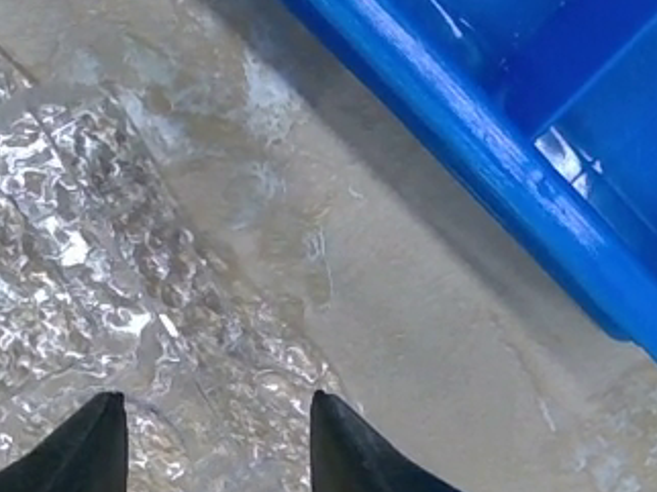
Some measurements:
sideways move to the blue divided bin seen at (600, 3) - 9 centimeters right
forward reach from fingertips to the blue divided bin seen at (600, 3) - 9 centimeters
